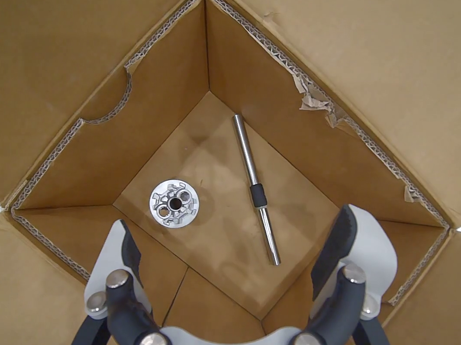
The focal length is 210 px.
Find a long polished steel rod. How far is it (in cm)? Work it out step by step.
Pixel: (256, 190)
Endpoints: (237, 114), (275, 265)
Size in the image = sqrt((275 - 237)**2 + (265 - 114)**2) = 156 px
Real size ~ 22.8 cm
Distance = focal length * real size / size in the image = 210 * 22.8 / 156 = 30.7 cm
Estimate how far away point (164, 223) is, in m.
0.249
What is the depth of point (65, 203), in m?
0.198
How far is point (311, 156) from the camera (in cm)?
25.9
